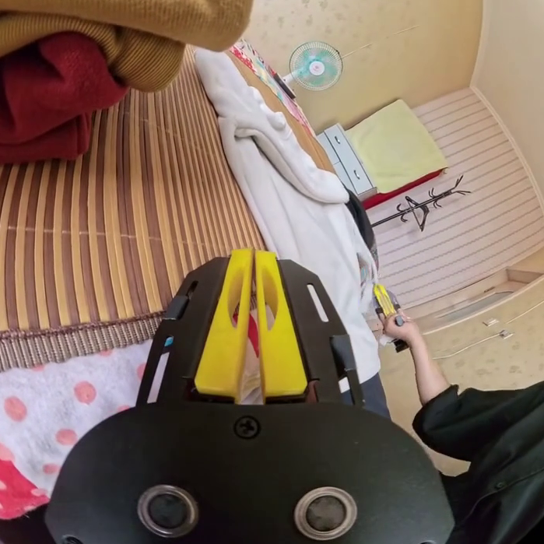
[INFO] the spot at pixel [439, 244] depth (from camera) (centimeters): 204
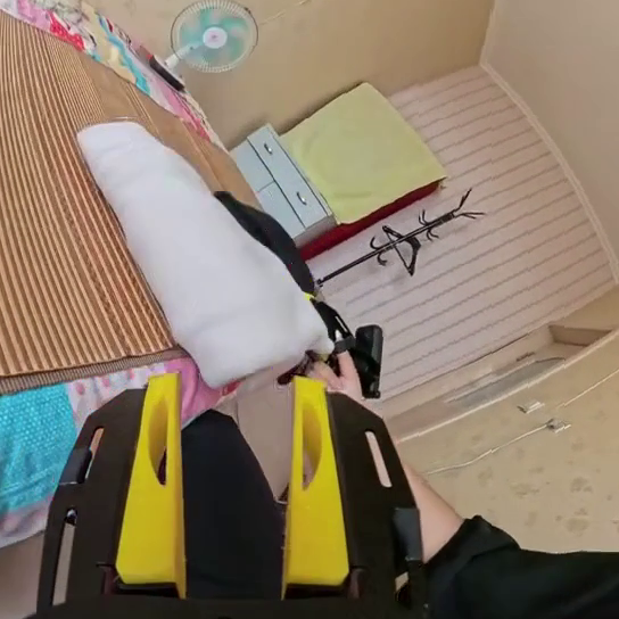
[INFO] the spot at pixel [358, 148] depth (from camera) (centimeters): 218
